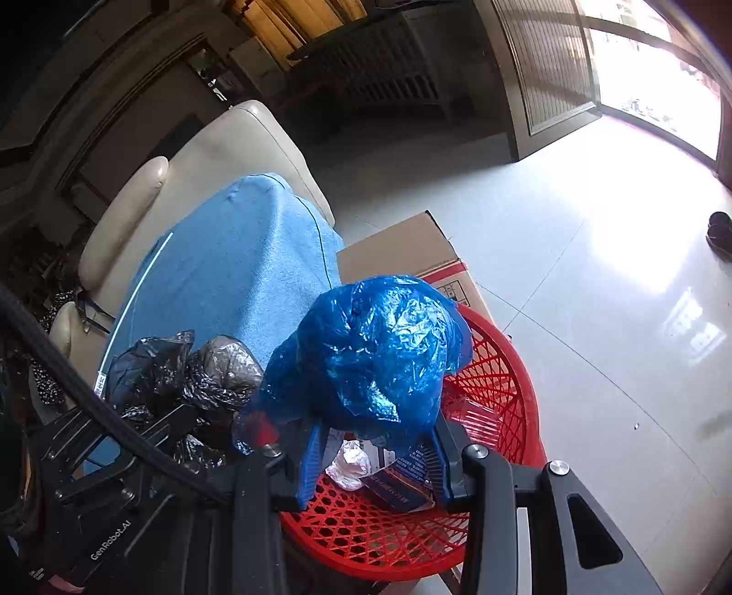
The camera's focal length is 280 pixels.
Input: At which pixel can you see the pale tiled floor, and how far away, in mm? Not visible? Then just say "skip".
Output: (595, 298), 640mm
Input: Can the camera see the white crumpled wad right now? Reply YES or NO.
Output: YES
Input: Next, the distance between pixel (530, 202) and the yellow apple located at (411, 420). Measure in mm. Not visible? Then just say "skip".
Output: skip
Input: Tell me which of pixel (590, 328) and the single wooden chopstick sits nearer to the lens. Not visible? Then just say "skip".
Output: skip
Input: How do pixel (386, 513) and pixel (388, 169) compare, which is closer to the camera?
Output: pixel (386, 513)
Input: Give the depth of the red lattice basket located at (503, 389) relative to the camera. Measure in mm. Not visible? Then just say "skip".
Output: about 200mm
